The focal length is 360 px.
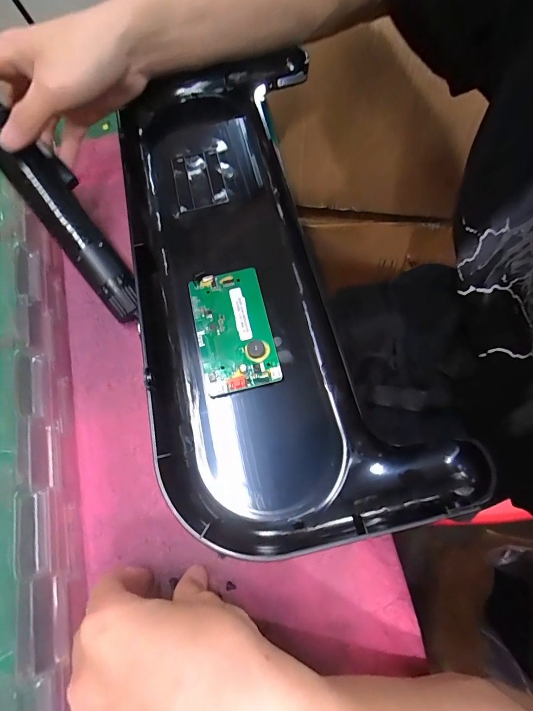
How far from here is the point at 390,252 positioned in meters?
0.674

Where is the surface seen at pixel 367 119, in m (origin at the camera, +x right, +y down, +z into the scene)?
(0.138, -0.321, 0.495)

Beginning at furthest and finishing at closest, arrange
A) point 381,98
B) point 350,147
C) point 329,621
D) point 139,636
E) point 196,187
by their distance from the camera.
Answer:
point 350,147
point 381,98
point 196,187
point 329,621
point 139,636

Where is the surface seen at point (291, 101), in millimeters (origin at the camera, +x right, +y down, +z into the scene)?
(33, -334, 478)

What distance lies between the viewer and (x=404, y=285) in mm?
491

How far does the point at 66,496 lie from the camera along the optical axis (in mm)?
270

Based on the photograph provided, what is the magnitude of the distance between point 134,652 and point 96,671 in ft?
0.065

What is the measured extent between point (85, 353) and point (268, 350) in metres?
0.159

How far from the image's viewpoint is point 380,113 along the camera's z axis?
1.586 ft

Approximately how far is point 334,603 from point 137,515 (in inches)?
5.78

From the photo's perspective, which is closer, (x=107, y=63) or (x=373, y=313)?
(x=107, y=63)

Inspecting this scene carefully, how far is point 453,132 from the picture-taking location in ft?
1.605

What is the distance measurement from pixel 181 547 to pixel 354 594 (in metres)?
0.119

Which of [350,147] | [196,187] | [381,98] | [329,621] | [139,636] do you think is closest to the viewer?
[139,636]

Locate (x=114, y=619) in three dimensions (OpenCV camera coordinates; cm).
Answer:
(-6.9, 11.9, 16.4)

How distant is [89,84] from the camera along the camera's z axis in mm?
258

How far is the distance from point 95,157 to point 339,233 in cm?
41.2

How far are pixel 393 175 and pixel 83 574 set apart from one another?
0.610m

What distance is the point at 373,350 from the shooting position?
45.7cm

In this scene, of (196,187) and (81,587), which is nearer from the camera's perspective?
(81,587)

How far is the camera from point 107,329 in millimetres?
322

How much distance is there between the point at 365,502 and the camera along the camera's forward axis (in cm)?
24.2

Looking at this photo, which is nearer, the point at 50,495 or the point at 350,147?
the point at 50,495
